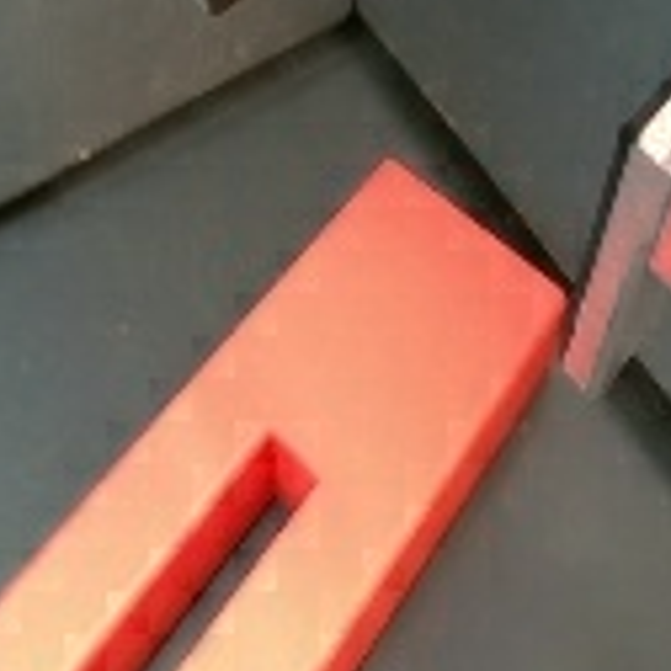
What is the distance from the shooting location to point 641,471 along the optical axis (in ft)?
0.745

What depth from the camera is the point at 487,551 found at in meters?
0.217

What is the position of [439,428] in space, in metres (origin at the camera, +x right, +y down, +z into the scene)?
(0.025, 0.017, 0.205)

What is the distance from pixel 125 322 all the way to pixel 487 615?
0.402 ft

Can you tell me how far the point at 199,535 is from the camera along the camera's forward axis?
197 mm

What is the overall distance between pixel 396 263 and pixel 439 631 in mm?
74

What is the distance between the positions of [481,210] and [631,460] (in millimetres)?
78

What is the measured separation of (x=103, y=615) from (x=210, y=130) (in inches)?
5.71

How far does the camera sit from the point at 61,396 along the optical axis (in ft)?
0.785

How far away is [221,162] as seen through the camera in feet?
0.926

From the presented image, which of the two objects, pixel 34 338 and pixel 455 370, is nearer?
pixel 455 370

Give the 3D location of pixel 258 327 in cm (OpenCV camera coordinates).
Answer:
(-2.0, -0.2, 22.0)

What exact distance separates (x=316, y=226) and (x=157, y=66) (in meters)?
0.068

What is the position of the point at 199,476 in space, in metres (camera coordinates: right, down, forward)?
(-0.032, 0.025, 0.200)

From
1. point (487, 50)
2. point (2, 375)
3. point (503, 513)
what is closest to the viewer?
point (503, 513)

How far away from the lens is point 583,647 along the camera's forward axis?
0.205 m

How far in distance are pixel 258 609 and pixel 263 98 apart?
156mm

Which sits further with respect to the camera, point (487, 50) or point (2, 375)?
point (487, 50)

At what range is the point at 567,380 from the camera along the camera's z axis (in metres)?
0.240

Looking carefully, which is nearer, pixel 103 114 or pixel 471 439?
pixel 471 439

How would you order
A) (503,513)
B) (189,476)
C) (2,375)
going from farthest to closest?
1. (2,375)
2. (503,513)
3. (189,476)

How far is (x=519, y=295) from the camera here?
22.4cm

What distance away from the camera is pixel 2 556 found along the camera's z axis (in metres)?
0.217
